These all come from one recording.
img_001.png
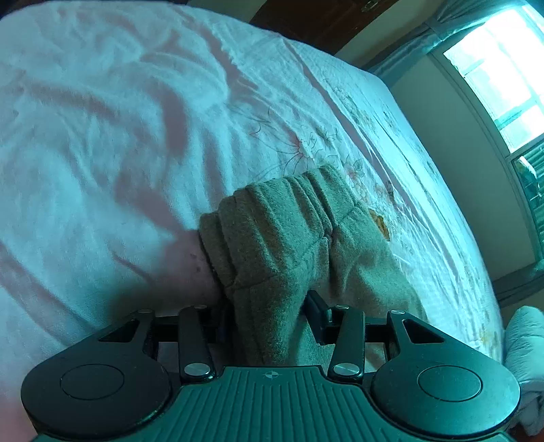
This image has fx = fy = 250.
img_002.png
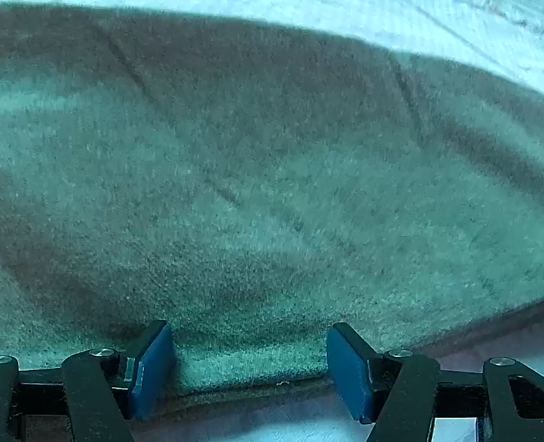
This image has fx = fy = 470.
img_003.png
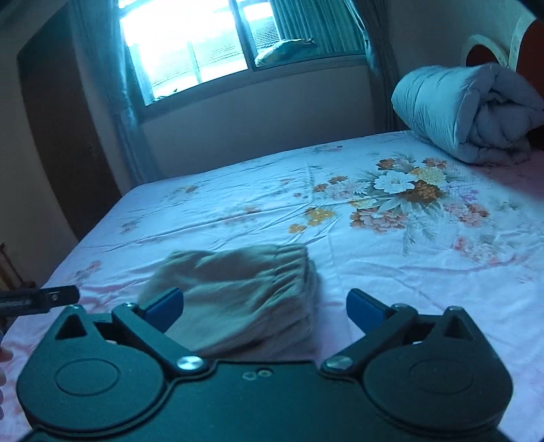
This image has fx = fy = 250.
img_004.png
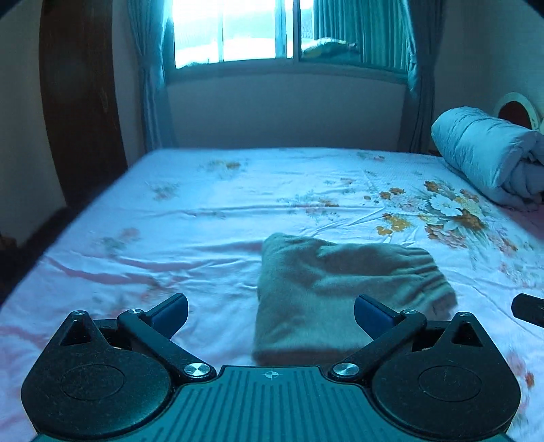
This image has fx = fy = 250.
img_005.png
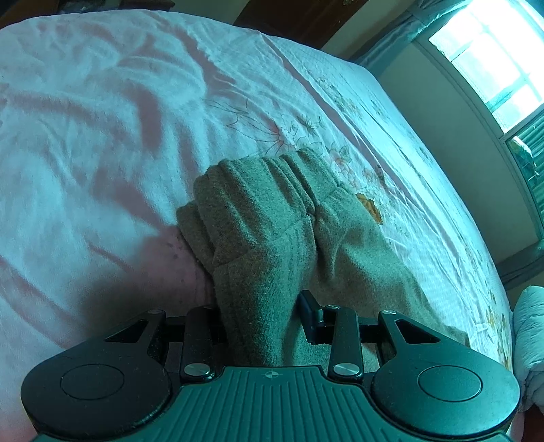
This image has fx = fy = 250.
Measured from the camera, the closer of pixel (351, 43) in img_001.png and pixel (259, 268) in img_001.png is pixel (259, 268) in img_001.png.
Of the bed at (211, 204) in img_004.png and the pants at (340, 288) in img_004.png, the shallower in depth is the pants.
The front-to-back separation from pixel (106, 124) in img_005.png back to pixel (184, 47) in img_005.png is 9.2 cm.
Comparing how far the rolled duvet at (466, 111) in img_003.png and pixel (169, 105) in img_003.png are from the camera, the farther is pixel (169, 105) in img_003.png.
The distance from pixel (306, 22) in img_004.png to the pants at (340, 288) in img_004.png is 211.0 cm.
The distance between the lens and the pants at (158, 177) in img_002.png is 18.2 cm.
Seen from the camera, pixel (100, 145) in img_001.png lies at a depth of 12.7 cm.
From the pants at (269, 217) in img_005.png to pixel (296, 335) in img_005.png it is 6.1 cm.
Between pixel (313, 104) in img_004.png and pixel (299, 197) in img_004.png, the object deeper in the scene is pixel (313, 104) in img_004.png.
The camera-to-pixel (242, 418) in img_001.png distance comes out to 4.4 cm.
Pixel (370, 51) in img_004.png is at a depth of 149.0 cm.
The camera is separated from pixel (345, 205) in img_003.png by 57.6 cm.
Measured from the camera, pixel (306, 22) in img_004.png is 149.1 cm away.
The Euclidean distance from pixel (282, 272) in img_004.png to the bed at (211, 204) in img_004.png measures 38.6 cm.
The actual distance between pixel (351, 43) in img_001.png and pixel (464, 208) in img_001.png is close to 132.6 cm.
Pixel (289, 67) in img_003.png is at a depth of 134.5 cm.
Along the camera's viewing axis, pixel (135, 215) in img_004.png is 65.8 cm out.
